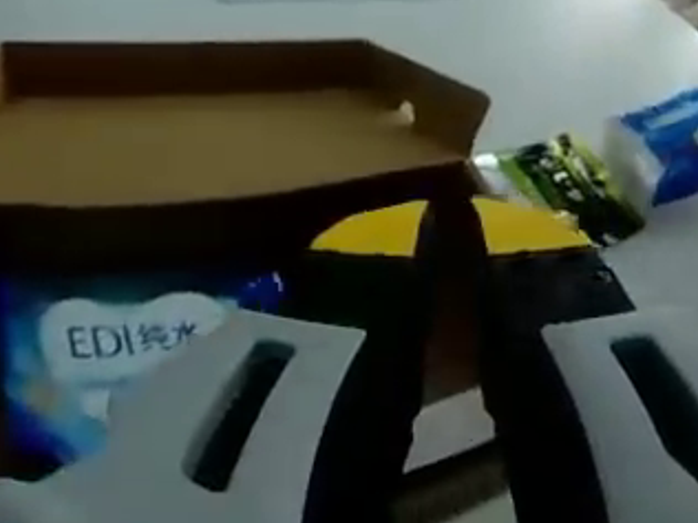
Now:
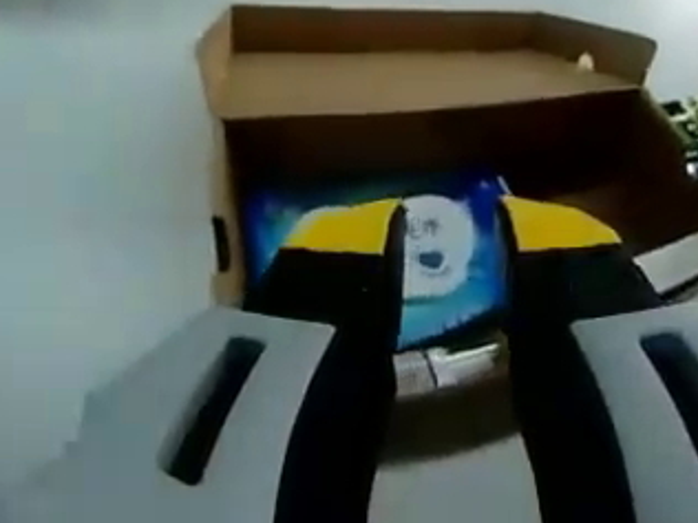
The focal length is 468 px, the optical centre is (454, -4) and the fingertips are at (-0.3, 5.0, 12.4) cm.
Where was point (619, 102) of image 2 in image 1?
[436, 178]
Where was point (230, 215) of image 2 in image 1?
out of view
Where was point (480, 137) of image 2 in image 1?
[258, 221]
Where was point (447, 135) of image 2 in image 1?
[223, 216]
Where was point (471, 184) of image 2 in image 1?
[239, 282]
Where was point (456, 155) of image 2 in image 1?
[228, 242]
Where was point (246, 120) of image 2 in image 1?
out of view
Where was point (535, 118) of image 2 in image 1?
[321, 202]
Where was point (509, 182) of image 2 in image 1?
[284, 278]
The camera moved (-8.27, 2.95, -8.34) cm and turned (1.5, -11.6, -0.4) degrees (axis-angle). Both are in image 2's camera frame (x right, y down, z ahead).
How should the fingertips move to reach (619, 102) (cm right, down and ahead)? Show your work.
Match in image 1: (436, 178)
Lens distortion: small
With the camera's turn undone = (436, 178) rotated by (-1.5, 11.6, 0.4) degrees = (530, 195)
Parallax in y = 195 − 102 = 93 px
Pixels from centre = 195 − (-4) = 199 px
Depth = (focal length × move down − pixels from centre × move ahead) ÷ parallax = (468 × 2.95 − 199 × (-8.34)) ÷ 93 = (1380.6 − (-1659.66)) ÷ 93 = 3040.26 ÷ 93 = 32.7 cm
Right of the camera ≈ 12.3 cm
Down from the camera ≈ 7.9 cm
Offset = (right, down, depth) − fingertips = (12.3, 7.9, 32.7) − (-0.3, 5.0, 12.4) = (12.6, 2.9, 20.3) cm
If I closed now, would that point be between the fingertips? no
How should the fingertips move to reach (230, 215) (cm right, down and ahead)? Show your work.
Match in image 1: out of view, so can't triangulate
Depth ≈ 19.1 cm
Right of the camera ≈ -10.9 cm
Down from the camera ≈ 10.7 cm
Offset = (right, down, depth) − fingertips = (-10.9, 10.7, 19.1) − (-0.3, 5.0, 12.4) = (-10.6, 5.7, 6.7) cm
If I closed now, would that point be between the fingertips? no
